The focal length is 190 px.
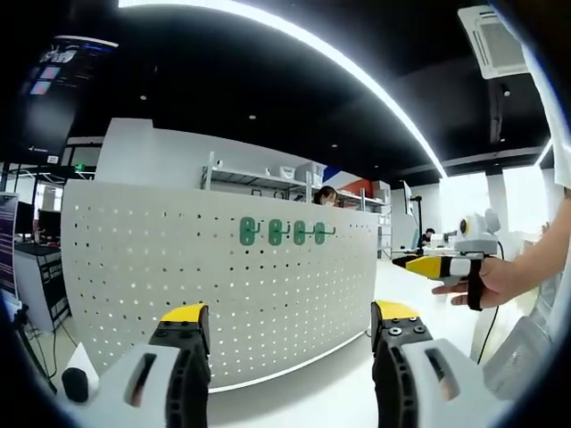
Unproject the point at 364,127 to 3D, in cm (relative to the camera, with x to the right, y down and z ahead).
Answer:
(129.3, -153.4, 274.4)

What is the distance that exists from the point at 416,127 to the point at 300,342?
3.210 meters

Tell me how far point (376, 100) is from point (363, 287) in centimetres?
268.6

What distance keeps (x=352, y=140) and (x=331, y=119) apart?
0.771m

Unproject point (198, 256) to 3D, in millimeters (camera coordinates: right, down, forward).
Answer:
(-128, 55, 245)

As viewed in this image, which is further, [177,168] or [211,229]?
[177,168]

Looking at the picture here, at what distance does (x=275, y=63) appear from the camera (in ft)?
5.136

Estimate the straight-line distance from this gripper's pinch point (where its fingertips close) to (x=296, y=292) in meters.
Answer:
0.233

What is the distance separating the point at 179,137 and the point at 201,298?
2908 millimetres

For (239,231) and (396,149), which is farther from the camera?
(396,149)

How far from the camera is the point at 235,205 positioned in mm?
281

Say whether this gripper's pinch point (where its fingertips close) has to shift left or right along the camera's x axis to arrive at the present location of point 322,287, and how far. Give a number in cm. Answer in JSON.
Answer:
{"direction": "right", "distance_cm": 7.5}

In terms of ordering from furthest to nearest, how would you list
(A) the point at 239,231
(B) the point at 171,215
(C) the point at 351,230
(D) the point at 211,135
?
1. (D) the point at 211,135
2. (C) the point at 351,230
3. (A) the point at 239,231
4. (B) the point at 171,215

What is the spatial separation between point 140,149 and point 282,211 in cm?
281.7

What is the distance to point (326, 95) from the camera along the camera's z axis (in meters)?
2.102

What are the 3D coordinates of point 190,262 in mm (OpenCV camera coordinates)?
(-138, 64, 238)

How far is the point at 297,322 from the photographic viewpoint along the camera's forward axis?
0.336m

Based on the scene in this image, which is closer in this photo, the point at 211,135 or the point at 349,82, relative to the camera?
the point at 349,82

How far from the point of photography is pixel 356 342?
1.387ft

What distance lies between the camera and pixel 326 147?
132.03 inches

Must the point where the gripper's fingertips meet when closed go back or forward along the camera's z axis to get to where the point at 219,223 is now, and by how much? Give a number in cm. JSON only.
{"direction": "forward", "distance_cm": 14.2}

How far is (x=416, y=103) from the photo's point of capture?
6.567 feet

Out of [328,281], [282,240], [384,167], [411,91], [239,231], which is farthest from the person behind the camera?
[384,167]

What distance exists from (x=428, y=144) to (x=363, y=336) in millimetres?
3735

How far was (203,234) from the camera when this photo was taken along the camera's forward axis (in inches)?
9.91

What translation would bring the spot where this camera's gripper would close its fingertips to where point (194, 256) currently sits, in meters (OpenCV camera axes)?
(-0.130, 0.004, 0.118)

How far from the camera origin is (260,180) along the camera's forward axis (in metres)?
2.681
